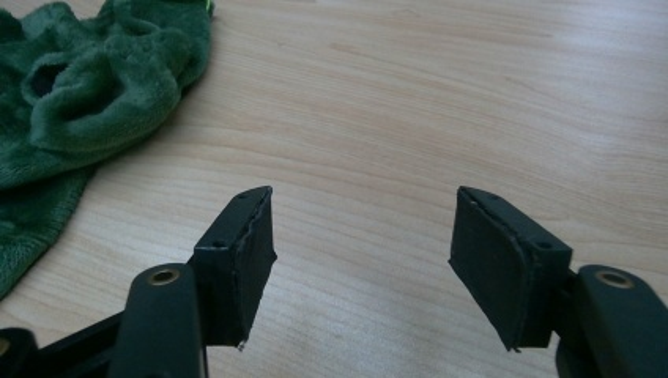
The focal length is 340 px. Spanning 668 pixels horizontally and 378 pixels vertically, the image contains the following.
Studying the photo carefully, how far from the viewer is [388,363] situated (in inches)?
4.77

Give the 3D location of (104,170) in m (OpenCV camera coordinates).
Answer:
(-0.120, -0.009, 0.179)

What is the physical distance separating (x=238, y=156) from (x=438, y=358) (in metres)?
0.131

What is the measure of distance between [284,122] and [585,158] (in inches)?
6.22

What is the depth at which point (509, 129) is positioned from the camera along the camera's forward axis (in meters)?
0.185

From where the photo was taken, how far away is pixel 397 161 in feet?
0.573

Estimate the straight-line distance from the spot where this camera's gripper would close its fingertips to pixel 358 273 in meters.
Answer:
0.041

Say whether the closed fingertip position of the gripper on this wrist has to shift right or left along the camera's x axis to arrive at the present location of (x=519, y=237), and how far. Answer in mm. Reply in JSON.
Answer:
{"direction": "right", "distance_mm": 30}

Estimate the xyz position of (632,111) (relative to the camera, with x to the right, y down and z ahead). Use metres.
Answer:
(0.167, -0.043, 0.189)

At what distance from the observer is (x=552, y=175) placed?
0.544 ft

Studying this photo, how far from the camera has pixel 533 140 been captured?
17.9 centimetres

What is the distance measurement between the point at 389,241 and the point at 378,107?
85 millimetres

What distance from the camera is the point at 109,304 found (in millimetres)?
138

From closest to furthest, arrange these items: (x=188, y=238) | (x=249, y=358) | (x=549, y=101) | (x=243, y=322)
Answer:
(x=243, y=322)
(x=249, y=358)
(x=188, y=238)
(x=549, y=101)

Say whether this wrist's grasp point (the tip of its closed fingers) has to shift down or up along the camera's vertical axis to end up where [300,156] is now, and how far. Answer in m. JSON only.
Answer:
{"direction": "up", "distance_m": 0.023}

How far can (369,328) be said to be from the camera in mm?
129

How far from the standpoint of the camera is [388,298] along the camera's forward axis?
0.443ft

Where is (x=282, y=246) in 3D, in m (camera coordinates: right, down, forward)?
(-0.022, 0.025, 0.150)

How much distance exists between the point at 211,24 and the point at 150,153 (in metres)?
0.129

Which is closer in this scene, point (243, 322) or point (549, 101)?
point (243, 322)

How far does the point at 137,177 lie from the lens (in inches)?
6.91

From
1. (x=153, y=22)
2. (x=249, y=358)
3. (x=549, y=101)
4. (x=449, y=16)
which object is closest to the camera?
(x=249, y=358)

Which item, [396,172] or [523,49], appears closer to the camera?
[396,172]

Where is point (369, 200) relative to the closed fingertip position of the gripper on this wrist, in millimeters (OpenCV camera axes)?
(8, -1, 49)

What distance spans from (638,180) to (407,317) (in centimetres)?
13.3

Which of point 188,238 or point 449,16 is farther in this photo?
point 449,16

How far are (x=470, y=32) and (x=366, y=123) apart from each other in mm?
118
